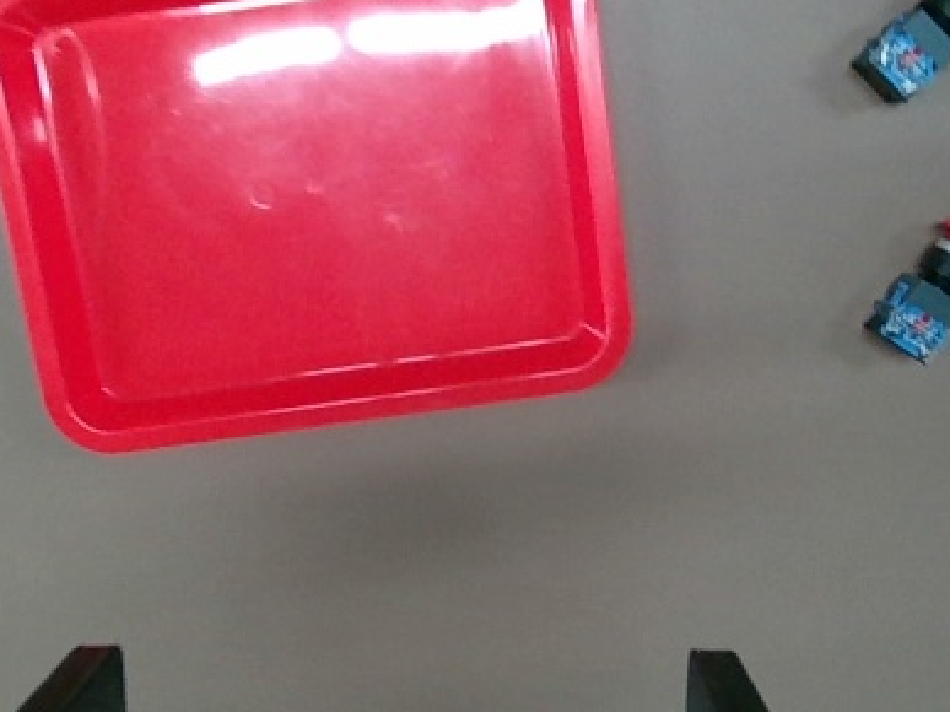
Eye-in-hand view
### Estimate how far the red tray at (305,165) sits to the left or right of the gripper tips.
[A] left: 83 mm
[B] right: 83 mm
A

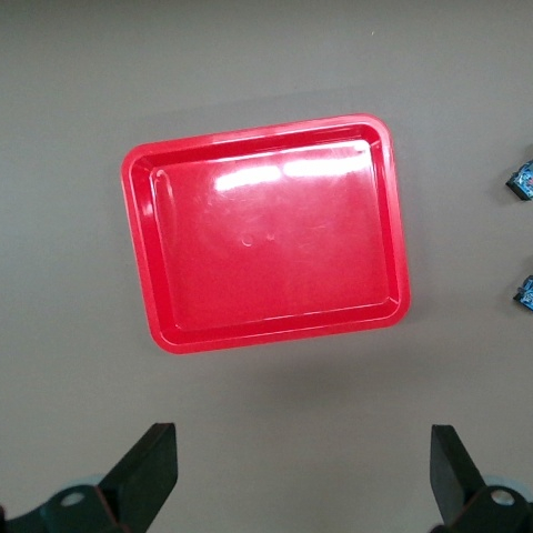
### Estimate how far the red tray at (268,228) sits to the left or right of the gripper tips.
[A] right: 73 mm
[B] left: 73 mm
B

